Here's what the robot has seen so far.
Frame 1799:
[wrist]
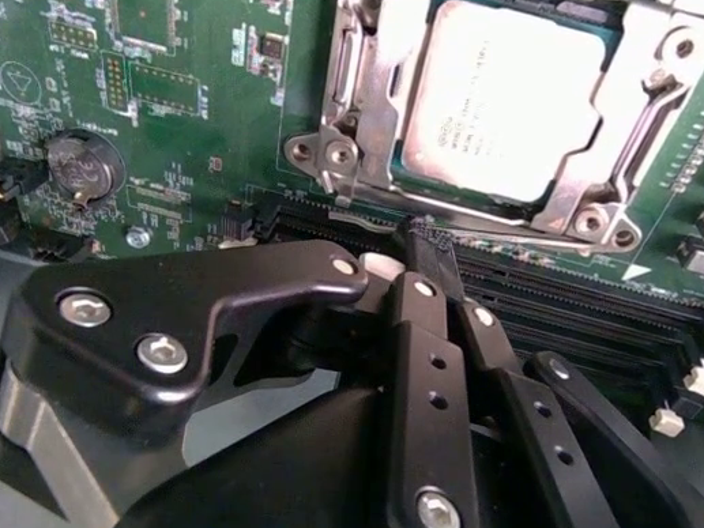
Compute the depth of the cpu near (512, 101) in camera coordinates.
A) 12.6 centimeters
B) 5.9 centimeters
A
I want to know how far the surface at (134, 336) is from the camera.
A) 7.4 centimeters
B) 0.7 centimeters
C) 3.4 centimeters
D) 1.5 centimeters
A
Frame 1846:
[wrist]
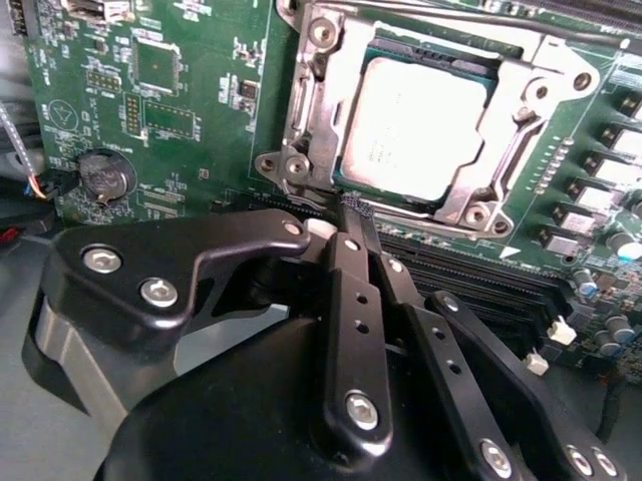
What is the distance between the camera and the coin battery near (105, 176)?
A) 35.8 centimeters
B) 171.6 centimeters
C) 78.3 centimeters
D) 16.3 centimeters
D
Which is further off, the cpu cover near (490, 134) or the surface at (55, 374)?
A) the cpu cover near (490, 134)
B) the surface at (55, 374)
A
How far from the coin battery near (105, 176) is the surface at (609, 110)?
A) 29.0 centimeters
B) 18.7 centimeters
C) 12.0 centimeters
B
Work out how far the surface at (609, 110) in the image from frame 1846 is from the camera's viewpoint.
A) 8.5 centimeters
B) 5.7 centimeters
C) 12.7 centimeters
C
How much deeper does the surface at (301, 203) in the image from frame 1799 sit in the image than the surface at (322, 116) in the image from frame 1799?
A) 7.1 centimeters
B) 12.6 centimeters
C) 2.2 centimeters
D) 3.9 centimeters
C
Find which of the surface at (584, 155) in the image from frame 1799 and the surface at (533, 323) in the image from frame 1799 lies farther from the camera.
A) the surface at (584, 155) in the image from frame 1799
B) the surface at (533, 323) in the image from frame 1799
B
